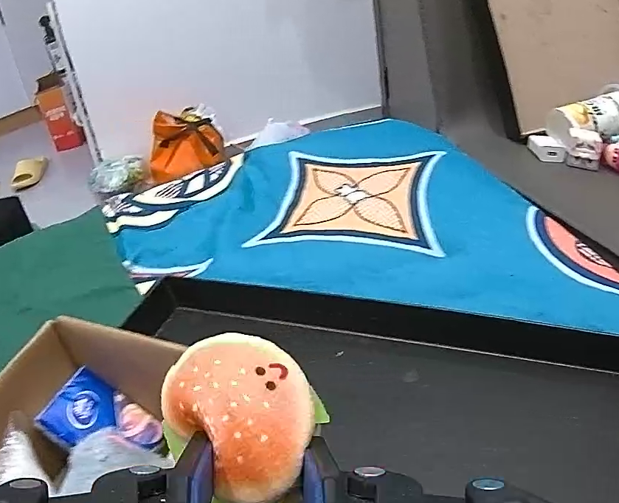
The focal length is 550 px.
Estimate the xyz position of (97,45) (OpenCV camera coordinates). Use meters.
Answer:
(-0.578, -0.596, 1.394)

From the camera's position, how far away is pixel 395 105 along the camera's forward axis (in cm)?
177.7

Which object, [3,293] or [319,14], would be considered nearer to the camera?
[3,293]

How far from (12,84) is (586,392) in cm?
271.0

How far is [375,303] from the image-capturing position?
396 mm

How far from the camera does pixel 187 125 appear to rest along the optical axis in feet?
4.633

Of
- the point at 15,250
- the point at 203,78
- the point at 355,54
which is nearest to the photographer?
the point at 15,250

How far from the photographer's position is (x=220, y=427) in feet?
0.397

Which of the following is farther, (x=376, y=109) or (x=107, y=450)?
(x=376, y=109)

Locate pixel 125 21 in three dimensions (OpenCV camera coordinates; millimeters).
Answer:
(-496, -657, 1383)

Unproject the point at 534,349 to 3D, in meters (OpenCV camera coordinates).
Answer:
(0.160, 0.065, 0.361)

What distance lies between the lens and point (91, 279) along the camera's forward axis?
1.759 ft

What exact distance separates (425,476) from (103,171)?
53.41 inches

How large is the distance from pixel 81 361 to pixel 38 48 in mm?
2459

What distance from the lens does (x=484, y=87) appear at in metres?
0.755

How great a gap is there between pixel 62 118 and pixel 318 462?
2.173 m

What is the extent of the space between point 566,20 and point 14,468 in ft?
2.962

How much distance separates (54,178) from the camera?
1840 mm

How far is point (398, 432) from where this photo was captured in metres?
0.340

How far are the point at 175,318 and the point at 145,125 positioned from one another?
48.53 inches

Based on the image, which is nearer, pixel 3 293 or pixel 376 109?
pixel 3 293

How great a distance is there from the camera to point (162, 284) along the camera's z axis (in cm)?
46.3

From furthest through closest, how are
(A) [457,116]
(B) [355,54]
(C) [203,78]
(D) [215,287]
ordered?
(B) [355,54], (C) [203,78], (A) [457,116], (D) [215,287]
